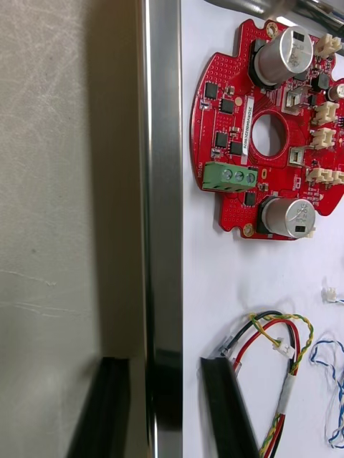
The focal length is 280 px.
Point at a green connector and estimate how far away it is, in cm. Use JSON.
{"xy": [214, 175], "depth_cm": 10.9}
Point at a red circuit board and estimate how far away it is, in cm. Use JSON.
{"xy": [279, 177], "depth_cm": 13.0}
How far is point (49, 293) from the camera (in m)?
0.092
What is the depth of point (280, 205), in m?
0.118
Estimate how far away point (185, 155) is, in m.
0.112
